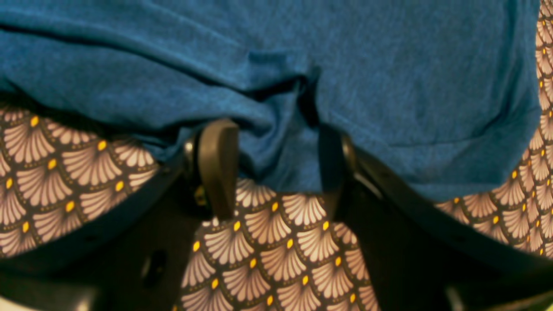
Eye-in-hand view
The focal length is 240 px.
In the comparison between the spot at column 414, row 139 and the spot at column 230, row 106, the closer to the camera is the spot at column 230, row 106.
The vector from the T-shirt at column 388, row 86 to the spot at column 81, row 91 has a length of 198 millimetres.
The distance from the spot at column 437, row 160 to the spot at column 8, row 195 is 284 millimetres.
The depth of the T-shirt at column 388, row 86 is 176 millimetres.
